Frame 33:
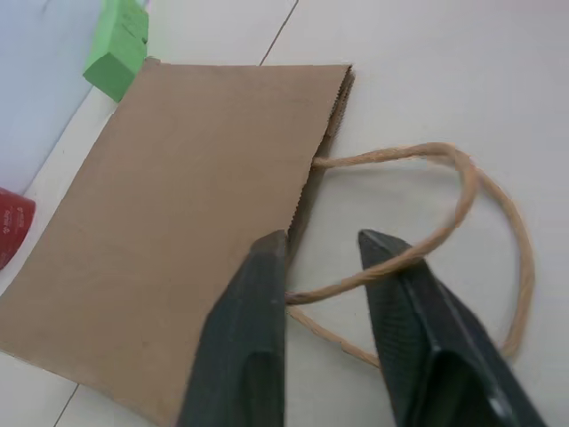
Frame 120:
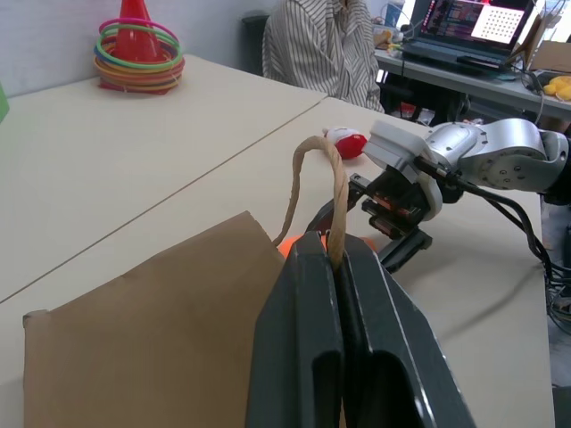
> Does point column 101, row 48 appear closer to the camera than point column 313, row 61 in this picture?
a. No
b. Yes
b
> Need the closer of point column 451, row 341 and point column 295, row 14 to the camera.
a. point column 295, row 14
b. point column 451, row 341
b
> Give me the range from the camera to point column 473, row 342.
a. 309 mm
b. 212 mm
a
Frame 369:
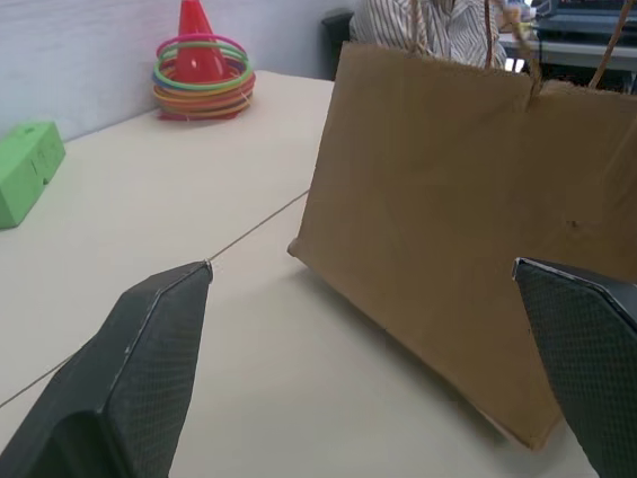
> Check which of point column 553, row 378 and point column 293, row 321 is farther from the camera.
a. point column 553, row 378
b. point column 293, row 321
b
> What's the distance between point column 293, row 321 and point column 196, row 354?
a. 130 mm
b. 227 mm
b
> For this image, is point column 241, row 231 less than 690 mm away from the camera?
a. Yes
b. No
a
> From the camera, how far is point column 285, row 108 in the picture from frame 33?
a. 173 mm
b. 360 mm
a
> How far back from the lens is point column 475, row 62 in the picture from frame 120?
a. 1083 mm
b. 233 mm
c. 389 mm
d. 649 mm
a
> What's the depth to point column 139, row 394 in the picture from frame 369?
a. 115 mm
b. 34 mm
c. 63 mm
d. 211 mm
c
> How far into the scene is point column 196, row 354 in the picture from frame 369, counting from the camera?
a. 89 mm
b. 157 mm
a
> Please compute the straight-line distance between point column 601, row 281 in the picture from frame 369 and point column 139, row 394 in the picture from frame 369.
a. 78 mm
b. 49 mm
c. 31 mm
a
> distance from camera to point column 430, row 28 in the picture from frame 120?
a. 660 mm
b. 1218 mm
b
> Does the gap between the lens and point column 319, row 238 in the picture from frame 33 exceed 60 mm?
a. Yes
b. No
a
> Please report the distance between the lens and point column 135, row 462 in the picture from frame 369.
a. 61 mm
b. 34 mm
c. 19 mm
a
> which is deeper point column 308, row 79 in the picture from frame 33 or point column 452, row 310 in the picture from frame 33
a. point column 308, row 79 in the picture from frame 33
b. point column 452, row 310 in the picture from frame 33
a
